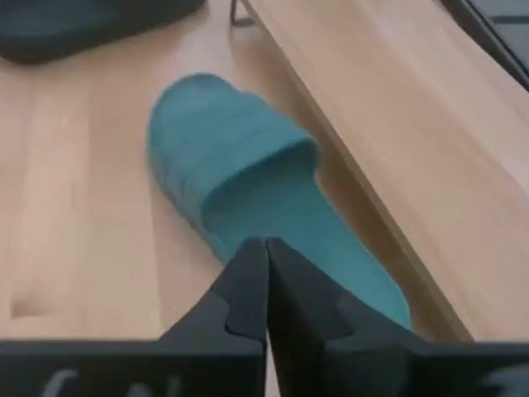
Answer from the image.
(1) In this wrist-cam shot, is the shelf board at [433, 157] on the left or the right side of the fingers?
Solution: right
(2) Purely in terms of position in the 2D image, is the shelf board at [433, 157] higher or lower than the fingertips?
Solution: higher
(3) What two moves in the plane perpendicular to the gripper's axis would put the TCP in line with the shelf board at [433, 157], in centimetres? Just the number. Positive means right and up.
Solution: 14.4, -3.1
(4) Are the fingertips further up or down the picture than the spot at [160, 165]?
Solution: down
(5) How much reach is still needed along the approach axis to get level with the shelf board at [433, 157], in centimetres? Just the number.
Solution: 20.8
